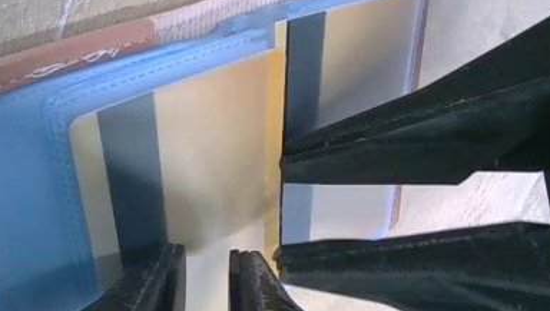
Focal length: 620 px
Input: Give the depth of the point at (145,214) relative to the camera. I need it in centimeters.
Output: The camera is 14.5 centimeters from the point at (145,214).
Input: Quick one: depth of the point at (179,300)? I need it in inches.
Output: Somewhere near 5.9 inches.
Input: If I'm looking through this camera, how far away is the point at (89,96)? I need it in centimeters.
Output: About 12.2 centimeters.
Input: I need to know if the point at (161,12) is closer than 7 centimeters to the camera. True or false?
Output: False
